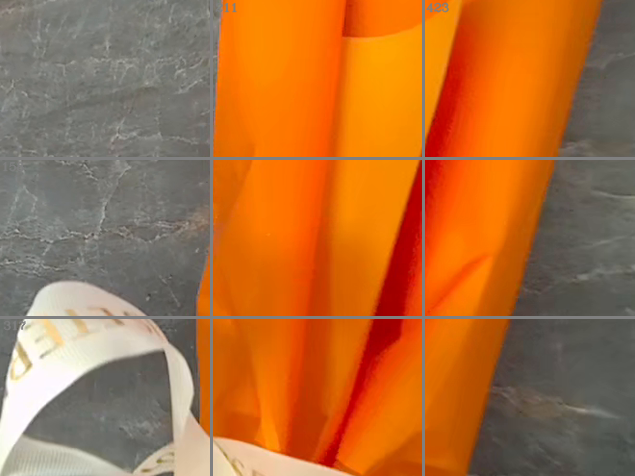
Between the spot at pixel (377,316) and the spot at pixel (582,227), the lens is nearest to the spot at pixel (377,316).
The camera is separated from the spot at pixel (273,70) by 10.5 inches.
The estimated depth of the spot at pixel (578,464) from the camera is 10.5 inches.
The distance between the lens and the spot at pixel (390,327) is 9.5 inches.
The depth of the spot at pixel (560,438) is 10.7 inches.
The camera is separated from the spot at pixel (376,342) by 9.4 inches.
